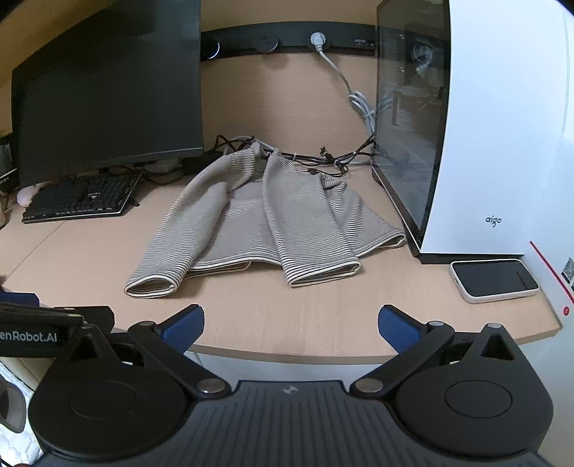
The z-distance from the camera to the point at (x=431, y=317) is 26.0 cm.
Of the two, the point at (x=330, y=115) and the point at (x=377, y=222), the farther is the point at (x=330, y=115).
In terms of distance to the camera, between the point at (x=440, y=276) and the point at (x=176, y=132) the larger belongs to the point at (x=176, y=132).
